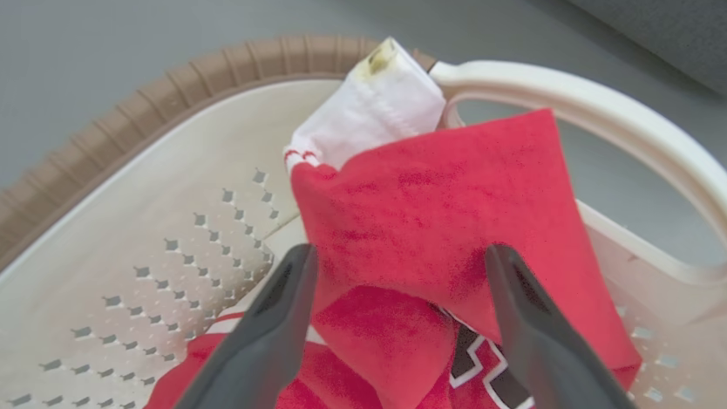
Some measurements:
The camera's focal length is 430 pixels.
Report the depth value at the red clothing near (428,201). [centimeters] Number only.
Answer:
10.0
Which is farther out, the spot at (103,392) or the spot at (614,242)?
Answer:
spot at (103,392)
How far would I have to move to get from the red clothing near (428,201) to the spot at (439,390) in a straight line in centimeters? Number only.
Answer:
9.1
Please verify whether the lens is less than 20 cm from the spot at (448,375).
Answer:
yes
How far does the spot at (571,348) lie from the point of view of this shot in centimeters? Number only.
Answer:
6.6
